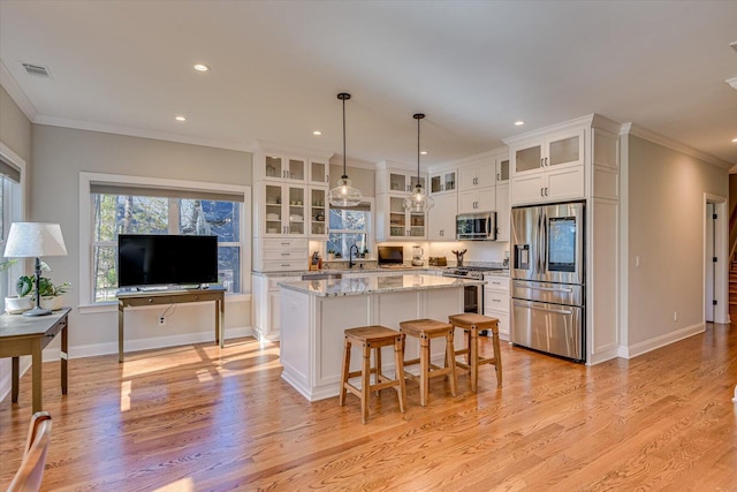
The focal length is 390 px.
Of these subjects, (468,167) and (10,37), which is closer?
(10,37)

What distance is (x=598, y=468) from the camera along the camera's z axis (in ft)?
7.36

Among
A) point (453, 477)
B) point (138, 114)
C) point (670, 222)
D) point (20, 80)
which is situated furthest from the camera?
point (670, 222)

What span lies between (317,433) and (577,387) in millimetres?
2377

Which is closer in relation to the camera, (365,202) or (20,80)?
(20,80)

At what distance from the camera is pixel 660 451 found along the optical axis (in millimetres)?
2434

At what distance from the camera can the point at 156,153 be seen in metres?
4.77

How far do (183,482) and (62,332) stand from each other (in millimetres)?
2077

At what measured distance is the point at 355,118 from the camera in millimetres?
4168

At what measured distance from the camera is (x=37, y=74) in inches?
124

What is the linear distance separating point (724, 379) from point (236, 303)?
5.41m

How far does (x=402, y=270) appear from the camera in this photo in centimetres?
617

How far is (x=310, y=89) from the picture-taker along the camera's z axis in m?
3.40

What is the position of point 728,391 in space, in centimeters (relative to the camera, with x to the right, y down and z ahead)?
(312, 126, 340)

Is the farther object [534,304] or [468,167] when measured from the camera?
[468,167]

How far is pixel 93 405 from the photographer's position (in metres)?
3.07

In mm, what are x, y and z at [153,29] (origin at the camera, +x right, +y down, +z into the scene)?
(-1356, -1367, 2477)

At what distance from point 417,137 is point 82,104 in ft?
11.8

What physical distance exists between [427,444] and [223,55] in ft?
9.86

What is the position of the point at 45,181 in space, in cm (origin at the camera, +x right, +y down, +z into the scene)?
(-346, -69, 420)

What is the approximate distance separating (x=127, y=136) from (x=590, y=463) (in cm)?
538

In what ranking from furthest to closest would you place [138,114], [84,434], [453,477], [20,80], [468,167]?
[468,167]
[138,114]
[20,80]
[84,434]
[453,477]

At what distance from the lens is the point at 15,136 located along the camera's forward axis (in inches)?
143
